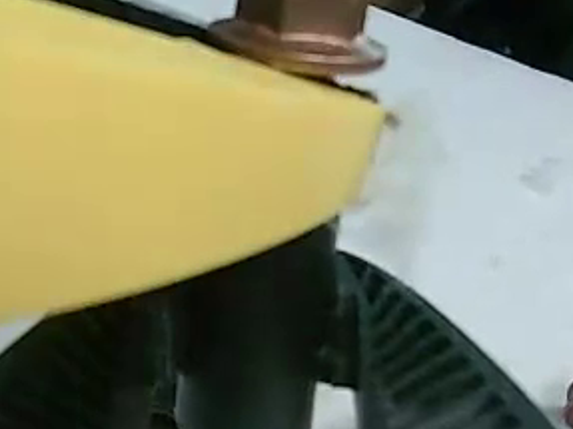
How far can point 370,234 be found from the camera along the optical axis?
337 mm

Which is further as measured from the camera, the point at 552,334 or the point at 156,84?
the point at 552,334

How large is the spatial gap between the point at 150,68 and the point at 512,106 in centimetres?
37.7

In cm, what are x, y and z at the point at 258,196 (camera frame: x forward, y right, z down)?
(8.9, -0.3, -0.2)

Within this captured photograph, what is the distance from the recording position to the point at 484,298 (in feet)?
1.035

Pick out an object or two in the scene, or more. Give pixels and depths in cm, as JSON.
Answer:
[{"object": "black sleeve", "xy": [254, 376], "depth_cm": 12.1}]

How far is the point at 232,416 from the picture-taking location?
12.3cm

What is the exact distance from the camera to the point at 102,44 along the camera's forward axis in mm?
72

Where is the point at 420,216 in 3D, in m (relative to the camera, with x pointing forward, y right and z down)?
(0.350, 0.052, 0.001)

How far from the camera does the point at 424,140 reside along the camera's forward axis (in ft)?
1.294

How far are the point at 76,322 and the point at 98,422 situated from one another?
1.9cm

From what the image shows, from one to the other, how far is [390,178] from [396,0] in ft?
3.867

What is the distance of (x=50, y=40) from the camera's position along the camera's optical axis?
0.067m

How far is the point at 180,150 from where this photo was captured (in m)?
0.079

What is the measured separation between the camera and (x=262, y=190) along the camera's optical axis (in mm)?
90

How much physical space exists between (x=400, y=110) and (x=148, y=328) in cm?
31.3

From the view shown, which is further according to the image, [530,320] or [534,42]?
[534,42]

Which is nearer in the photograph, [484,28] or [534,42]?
[534,42]
